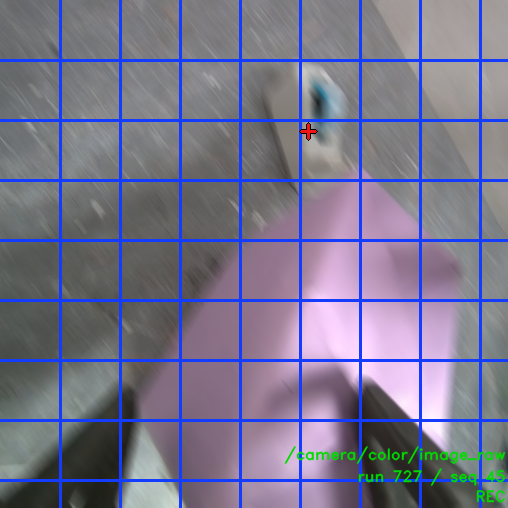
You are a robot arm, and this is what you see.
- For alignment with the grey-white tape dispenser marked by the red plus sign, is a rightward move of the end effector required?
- Yes
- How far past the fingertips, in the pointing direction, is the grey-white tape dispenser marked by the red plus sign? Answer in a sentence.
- The grey-white tape dispenser marked by the red plus sign is 232 mm ahead.
